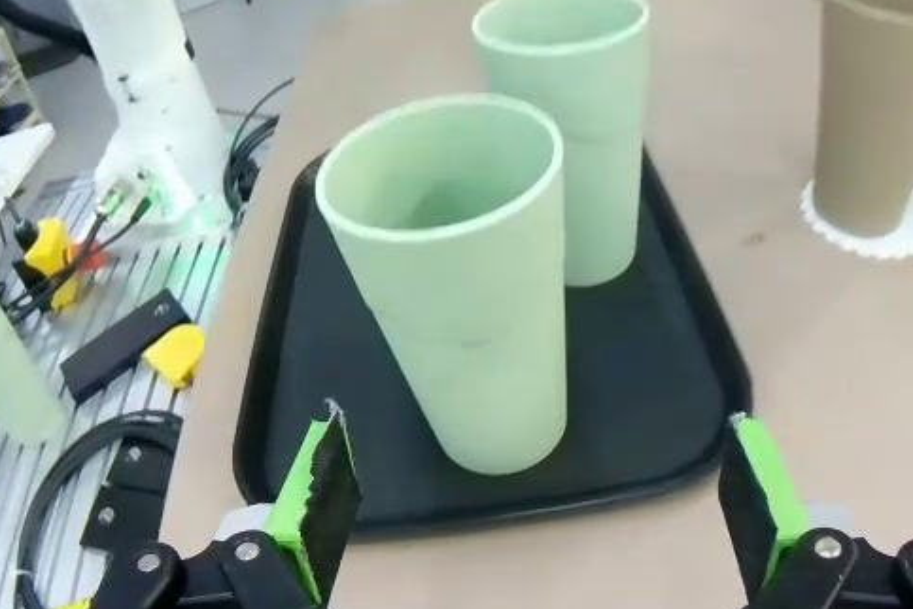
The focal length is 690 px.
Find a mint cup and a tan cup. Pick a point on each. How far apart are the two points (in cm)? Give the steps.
Mint cup: at (439, 197), depth ≈ 27.8 cm
Tan cup: at (893, 23), depth ≈ 29.8 cm
Gap across the image ≈ 23.8 cm
Depth gap = 29.8 - 27.8 = 2.0 cm
Distance = √(gap across the image² + depth gap²) = √(23.8² + 2.0²) = 23.9 cm
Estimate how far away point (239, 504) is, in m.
0.308
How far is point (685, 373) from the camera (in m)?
0.341
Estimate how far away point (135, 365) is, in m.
0.588
